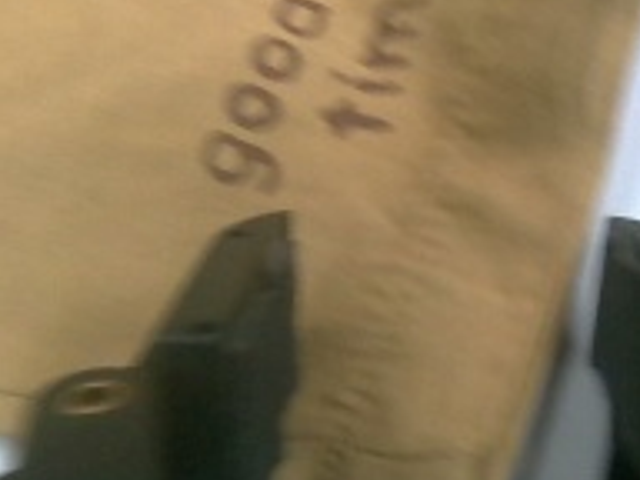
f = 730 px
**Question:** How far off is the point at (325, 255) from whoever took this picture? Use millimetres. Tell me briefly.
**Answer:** About 104 mm from the camera.

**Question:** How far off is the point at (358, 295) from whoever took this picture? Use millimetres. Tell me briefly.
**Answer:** About 100 mm from the camera.

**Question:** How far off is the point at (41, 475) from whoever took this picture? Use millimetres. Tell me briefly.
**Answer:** About 59 mm from the camera.

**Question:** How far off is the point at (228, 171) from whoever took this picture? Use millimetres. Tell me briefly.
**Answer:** About 111 mm from the camera.

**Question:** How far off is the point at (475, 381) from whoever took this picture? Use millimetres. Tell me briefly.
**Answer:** About 92 mm from the camera.

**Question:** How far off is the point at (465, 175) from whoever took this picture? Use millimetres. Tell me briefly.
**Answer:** About 106 mm from the camera.

